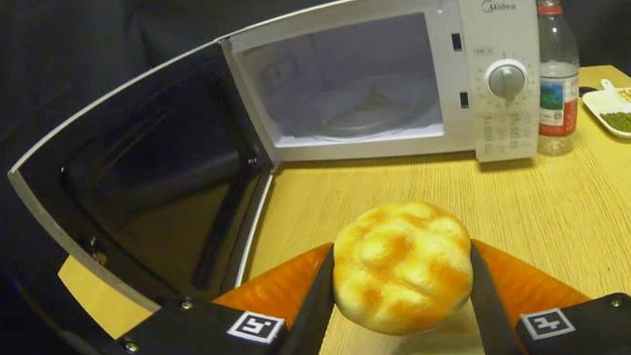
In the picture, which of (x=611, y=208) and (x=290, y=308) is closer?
(x=290, y=308)

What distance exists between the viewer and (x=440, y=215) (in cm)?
13.2

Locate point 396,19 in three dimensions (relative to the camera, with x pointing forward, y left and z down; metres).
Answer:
(0.286, -0.082, -0.201)

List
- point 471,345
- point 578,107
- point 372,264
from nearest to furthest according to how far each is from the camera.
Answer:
1. point 372,264
2. point 471,345
3. point 578,107

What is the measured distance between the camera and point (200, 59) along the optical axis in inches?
12.54

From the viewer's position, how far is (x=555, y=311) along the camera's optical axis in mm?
60

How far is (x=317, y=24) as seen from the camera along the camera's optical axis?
0.302 meters

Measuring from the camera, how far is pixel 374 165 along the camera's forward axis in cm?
42.3

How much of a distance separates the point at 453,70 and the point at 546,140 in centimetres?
16.4

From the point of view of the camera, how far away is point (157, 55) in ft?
2.917

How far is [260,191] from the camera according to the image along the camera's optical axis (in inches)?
16.45

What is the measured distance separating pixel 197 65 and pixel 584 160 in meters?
0.498

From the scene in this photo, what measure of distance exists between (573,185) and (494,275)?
0.890 ft

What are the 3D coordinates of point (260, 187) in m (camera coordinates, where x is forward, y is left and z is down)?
(0.422, 0.078, 0.017)

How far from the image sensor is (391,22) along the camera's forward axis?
293 millimetres

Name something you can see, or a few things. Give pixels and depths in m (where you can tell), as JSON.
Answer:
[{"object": "glass turntable", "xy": [358, 116]}, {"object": "red cap", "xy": [550, 8], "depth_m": 0.197}, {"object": "white microwave", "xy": [395, 75]}]

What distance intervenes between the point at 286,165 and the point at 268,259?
0.203 m

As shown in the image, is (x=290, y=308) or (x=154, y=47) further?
(x=154, y=47)
